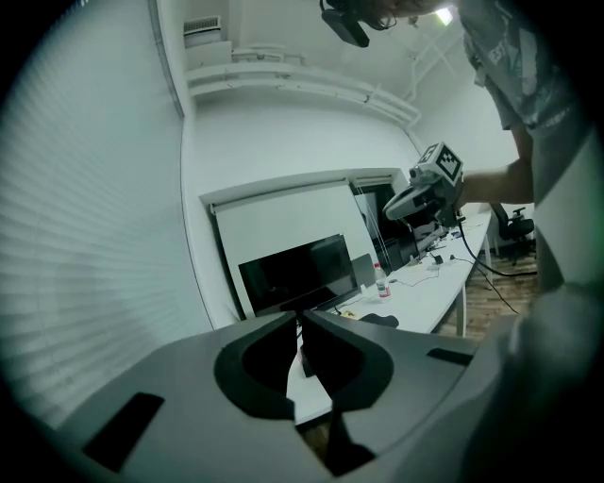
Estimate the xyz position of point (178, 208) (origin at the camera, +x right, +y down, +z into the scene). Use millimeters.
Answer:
(-576, -164, 552)

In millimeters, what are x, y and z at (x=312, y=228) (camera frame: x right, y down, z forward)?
(111, -113, 1187)

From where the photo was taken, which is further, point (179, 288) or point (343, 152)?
point (343, 152)

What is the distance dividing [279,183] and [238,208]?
15.45 inches

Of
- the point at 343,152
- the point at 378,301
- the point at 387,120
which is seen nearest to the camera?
the point at 378,301

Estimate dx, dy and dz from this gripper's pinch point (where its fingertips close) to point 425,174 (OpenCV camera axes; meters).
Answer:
(0.241, -0.189, 0.103)

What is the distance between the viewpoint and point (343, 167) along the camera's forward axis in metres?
1.235

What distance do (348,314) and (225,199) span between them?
118.3cm

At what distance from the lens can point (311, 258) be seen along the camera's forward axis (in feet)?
2.568

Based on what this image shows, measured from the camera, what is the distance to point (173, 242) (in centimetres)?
44.4

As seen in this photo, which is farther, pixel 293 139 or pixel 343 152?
pixel 343 152

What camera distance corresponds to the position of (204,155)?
93.3 centimetres

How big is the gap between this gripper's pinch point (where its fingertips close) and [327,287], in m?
0.724

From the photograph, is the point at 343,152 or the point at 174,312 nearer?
the point at 174,312

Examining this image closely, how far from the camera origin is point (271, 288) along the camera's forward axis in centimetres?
71.9

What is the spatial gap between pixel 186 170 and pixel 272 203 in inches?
26.37

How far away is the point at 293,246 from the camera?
1119 millimetres

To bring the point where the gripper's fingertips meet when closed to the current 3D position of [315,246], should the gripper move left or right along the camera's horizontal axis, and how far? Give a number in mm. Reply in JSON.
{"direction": "right", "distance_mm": 82}

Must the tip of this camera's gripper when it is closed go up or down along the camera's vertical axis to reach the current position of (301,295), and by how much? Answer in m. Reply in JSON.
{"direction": "down", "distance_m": 0.240}

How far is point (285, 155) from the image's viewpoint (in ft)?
3.624

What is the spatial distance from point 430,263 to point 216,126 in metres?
2.198

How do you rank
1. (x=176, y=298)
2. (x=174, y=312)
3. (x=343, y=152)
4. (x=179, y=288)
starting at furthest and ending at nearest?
(x=343, y=152), (x=179, y=288), (x=176, y=298), (x=174, y=312)

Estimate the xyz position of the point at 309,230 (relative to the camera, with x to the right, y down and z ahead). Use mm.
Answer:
(78, -96, 1176)

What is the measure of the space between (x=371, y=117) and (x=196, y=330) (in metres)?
3.072

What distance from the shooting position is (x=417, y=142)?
6.248ft

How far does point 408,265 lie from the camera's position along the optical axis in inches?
42.46

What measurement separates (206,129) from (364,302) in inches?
76.19
